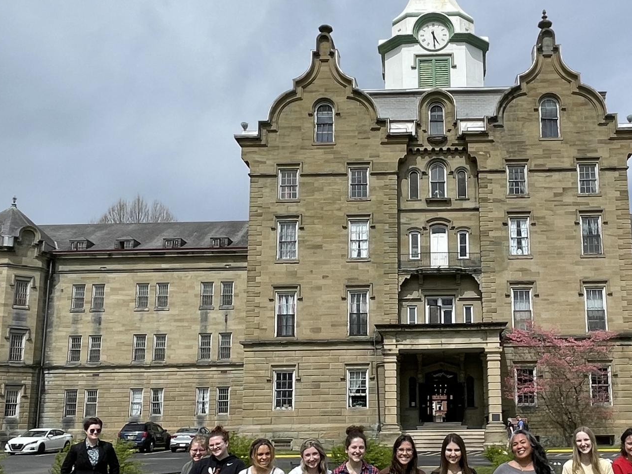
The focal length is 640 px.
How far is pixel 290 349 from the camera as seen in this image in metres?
34.9

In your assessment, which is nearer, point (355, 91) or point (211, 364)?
point (355, 91)

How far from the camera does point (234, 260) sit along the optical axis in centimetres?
4735

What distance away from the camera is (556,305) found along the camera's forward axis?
32863 millimetres

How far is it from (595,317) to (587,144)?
991 cm

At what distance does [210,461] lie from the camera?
9.21m

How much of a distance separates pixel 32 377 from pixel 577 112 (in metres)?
39.0

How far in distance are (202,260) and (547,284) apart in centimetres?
2505

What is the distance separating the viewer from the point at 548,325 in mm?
32590

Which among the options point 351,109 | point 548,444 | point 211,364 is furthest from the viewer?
point 211,364

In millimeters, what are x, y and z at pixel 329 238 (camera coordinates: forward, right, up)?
(36245, 902, -104)

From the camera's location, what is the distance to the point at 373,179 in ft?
120

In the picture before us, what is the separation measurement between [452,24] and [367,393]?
3900 cm

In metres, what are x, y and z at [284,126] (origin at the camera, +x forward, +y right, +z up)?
(38.41, -1.57, 6.27)

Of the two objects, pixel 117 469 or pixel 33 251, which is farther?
pixel 33 251

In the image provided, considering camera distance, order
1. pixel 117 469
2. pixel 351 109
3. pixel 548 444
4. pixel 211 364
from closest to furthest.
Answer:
pixel 117 469 < pixel 548 444 < pixel 351 109 < pixel 211 364

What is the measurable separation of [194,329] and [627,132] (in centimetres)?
3122

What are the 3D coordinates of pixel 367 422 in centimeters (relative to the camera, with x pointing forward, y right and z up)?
(3318, 279, -979)

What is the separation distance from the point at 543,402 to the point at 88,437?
26357mm

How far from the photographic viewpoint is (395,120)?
3961 centimetres

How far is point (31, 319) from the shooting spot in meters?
46.9

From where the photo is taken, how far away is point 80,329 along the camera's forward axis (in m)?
47.6

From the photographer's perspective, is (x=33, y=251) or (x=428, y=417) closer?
(x=428, y=417)
